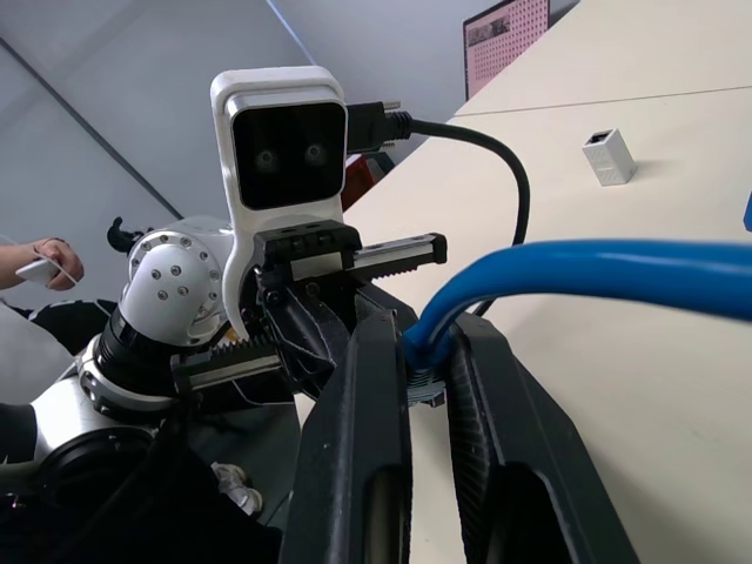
How far back from the lens is the small white block (centimetres)? Just the number.
29.9
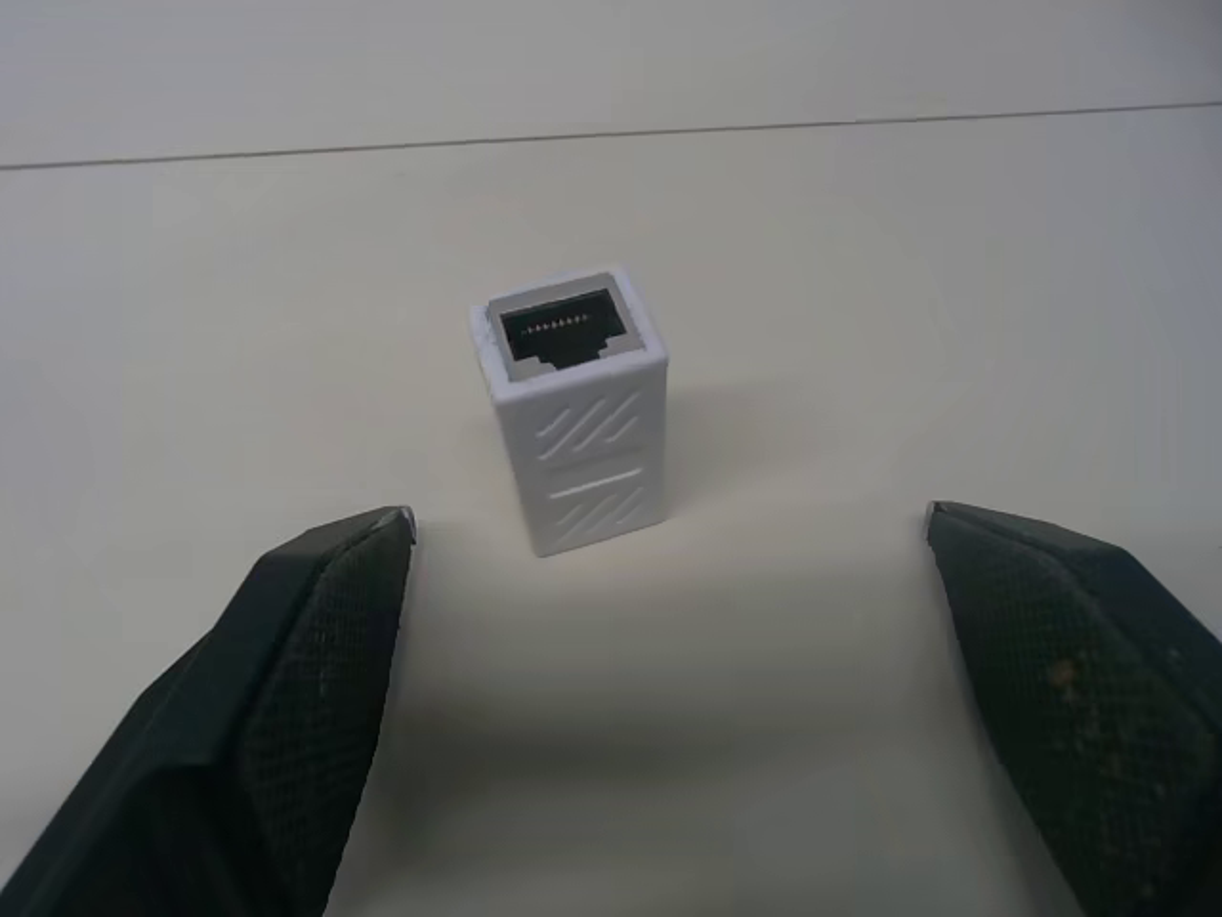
How far back from the lens is the white coupler (centimetres)? Just the number.
8.8
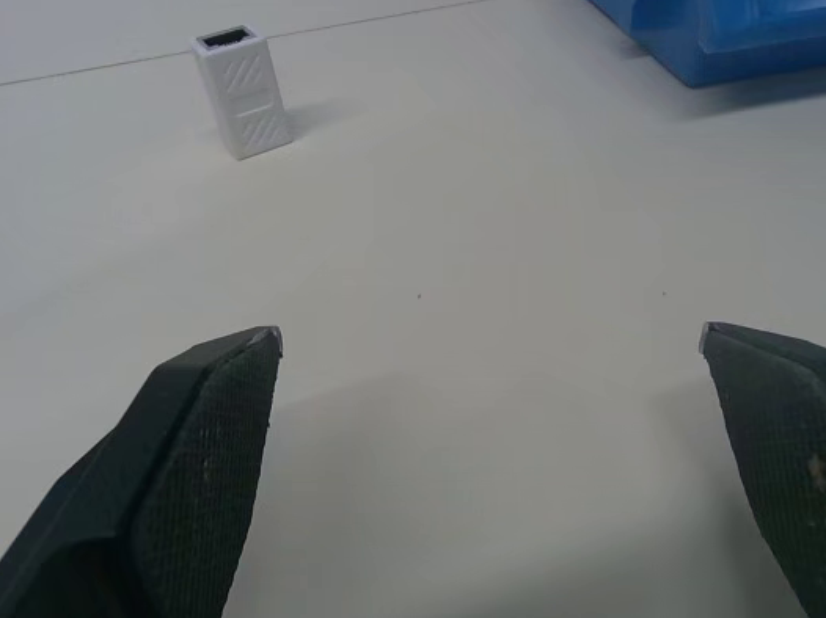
How far back from the lens is the coupler (centimetres)? Just the number.
19.2
